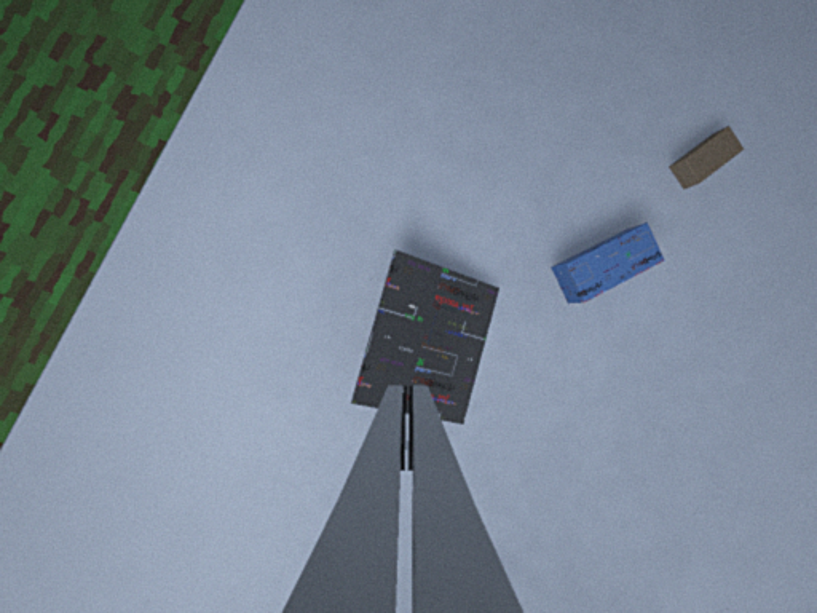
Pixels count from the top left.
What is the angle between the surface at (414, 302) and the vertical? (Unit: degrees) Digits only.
73
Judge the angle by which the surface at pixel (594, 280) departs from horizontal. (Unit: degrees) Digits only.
0
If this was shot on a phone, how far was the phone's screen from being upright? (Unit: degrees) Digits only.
82
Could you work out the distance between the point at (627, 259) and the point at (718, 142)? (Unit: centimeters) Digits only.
16.1
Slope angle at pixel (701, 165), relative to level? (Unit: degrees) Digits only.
1
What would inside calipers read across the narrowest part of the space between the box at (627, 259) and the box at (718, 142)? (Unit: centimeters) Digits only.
7.8
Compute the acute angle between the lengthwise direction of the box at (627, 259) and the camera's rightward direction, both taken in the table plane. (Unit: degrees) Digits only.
26
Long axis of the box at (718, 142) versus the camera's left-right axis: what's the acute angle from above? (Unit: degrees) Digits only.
36
